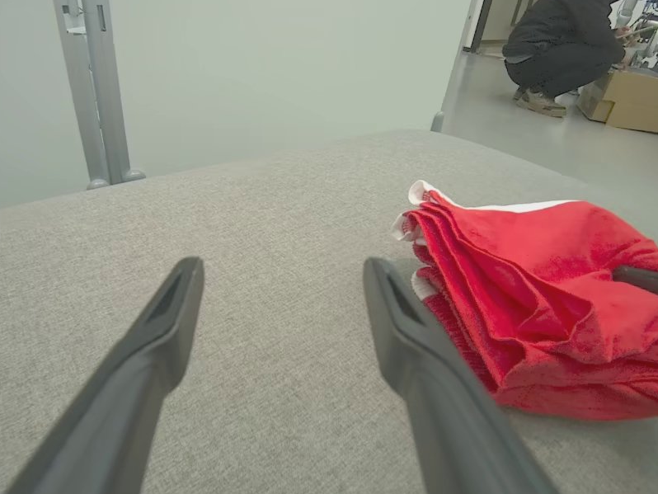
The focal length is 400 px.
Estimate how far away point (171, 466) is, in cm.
17.4
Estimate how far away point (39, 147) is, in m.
0.618
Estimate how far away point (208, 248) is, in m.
0.305
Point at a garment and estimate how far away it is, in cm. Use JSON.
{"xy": [568, 312], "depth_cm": 20.2}
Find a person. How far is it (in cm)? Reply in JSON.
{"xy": [568, 30], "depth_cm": 226.4}
